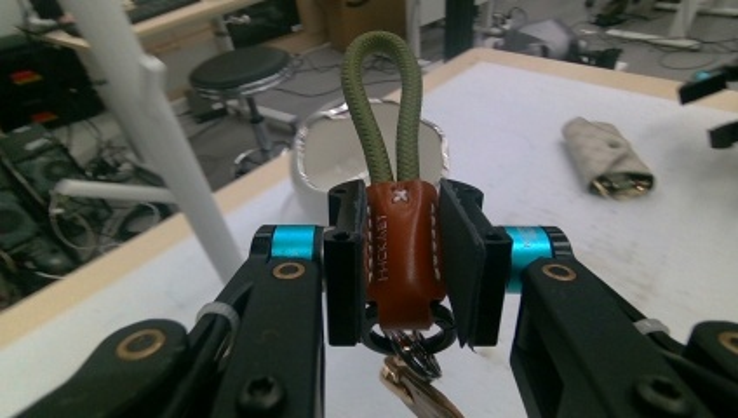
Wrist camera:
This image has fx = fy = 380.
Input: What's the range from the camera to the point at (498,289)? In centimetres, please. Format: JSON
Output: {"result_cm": 7.9}
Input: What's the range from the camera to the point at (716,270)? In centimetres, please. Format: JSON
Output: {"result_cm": 30.1}
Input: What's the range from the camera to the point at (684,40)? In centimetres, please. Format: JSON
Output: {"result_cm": 224.4}
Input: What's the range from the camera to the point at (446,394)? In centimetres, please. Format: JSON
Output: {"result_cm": 24.7}
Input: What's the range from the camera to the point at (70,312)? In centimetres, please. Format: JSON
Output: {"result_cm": 33.0}
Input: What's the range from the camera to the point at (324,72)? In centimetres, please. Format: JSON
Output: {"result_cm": 241.0}
